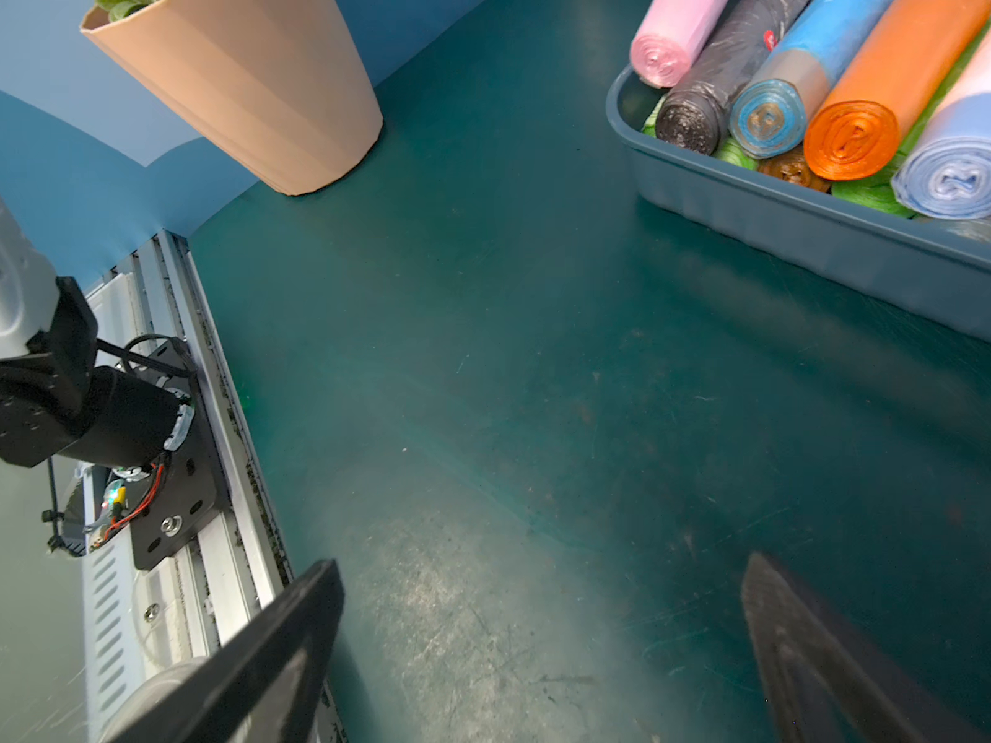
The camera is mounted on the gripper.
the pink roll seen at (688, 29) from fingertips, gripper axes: 0.099 metres right; 0.144 metres up; 0.263 metres forward
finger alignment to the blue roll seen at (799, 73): 0.147 metres right; 0.116 metres up
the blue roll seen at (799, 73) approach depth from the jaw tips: 0.210 metres
